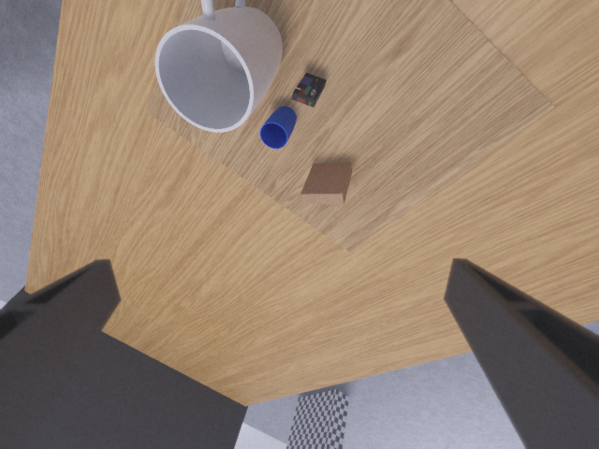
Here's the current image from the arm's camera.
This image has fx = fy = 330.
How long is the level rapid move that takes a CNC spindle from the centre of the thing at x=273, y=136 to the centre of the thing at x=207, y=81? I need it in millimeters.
96
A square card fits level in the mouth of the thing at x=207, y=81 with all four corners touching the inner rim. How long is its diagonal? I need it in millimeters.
91
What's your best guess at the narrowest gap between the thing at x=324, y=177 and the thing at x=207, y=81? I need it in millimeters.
126
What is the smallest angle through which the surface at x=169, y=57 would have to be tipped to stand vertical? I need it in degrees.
0
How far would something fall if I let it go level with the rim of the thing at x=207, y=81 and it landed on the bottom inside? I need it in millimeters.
122
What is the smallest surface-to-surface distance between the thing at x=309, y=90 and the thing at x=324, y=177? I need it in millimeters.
108
